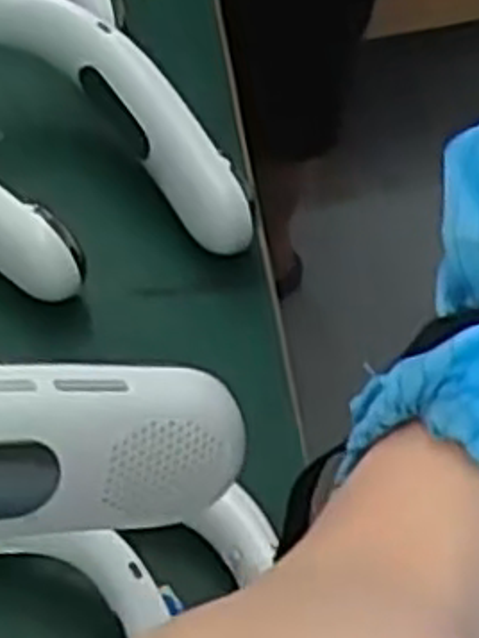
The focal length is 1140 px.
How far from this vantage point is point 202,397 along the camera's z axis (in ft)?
1.139

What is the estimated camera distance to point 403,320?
1699 mm

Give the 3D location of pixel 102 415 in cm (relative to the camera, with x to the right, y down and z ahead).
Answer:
(-3.9, 2.7, 32.2)

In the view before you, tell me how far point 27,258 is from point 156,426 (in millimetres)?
269

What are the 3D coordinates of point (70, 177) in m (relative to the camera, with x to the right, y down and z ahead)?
(-0.093, -0.077, 0.640)

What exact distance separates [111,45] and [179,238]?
105 mm

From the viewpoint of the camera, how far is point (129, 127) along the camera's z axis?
0.621 metres

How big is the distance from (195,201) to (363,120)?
967 mm

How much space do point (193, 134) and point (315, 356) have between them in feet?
3.449

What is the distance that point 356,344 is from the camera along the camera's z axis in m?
1.670

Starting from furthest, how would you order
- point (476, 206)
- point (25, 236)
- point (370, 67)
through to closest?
point (370, 67) → point (25, 236) → point (476, 206)

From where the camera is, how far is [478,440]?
0.199m

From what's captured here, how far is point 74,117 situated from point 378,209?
101.8 centimetres

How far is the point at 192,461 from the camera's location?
340mm

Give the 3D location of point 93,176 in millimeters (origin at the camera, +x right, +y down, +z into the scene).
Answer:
(-81, -79, 646)

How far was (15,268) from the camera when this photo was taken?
58.8 centimetres

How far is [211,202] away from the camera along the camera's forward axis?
0.611m

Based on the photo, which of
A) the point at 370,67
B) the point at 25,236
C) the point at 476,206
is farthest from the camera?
the point at 370,67

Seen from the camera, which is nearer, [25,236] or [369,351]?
[25,236]

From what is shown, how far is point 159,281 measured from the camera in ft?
2.019

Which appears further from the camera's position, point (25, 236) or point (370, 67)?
point (370, 67)

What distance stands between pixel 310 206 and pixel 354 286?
145 millimetres
